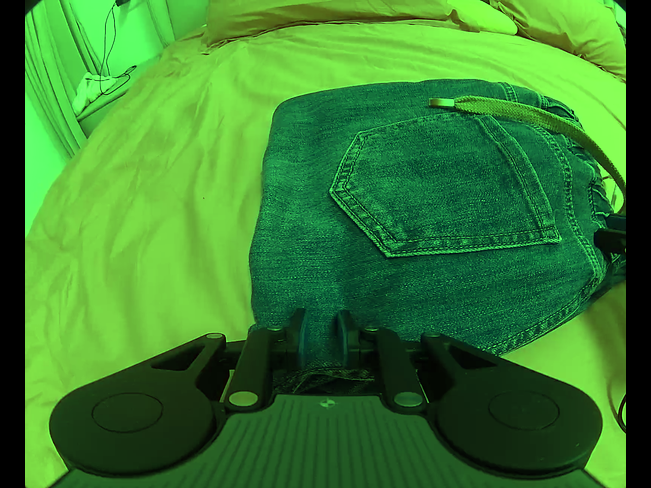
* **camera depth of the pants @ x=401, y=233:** 6.6 inches
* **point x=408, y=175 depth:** 7.4 inches
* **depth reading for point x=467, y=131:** 7.5 inches
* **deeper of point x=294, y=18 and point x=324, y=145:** point x=294, y=18
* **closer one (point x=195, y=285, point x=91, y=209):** point x=195, y=285
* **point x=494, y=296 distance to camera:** 5.5 inches
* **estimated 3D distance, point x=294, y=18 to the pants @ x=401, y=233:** 26.5 inches
